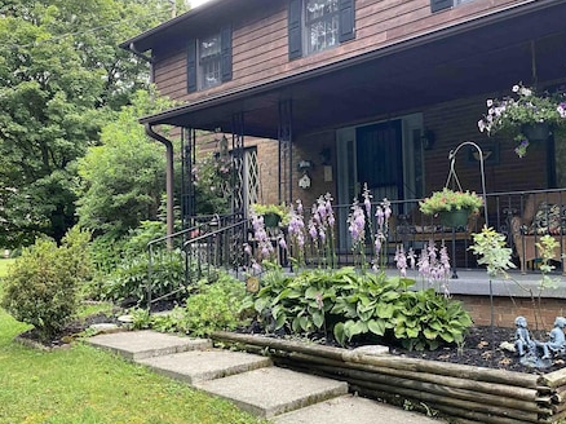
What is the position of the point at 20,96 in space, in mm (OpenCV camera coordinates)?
(-7681, -3403, 17227)

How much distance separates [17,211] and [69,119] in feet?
10.4

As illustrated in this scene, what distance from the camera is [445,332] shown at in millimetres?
4601

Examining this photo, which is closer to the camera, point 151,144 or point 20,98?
point 151,144

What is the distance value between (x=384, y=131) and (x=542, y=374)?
647cm

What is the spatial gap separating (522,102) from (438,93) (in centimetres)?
243

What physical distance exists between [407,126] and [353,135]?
1203 millimetres

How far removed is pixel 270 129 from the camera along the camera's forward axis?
34.1 ft

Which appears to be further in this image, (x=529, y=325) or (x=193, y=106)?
(x=193, y=106)

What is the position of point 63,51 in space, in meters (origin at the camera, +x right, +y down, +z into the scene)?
(-6.77, -5.01, 18.12)

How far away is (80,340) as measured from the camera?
249 inches

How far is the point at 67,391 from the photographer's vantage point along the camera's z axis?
4.64 meters

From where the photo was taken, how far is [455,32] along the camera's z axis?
531 cm

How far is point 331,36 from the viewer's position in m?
10.4

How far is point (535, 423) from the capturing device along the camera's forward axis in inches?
133

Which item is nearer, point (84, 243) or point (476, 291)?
point (476, 291)

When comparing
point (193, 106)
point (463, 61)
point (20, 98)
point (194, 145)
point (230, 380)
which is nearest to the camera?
point (230, 380)

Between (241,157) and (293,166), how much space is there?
192cm

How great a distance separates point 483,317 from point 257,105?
483cm

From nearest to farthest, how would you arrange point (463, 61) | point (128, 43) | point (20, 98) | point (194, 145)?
point (463, 61) → point (194, 145) → point (128, 43) → point (20, 98)

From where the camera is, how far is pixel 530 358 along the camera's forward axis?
3907mm

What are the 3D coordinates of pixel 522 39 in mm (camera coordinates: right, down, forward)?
(2407, -1733, 5526)

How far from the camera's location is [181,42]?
13.9 metres
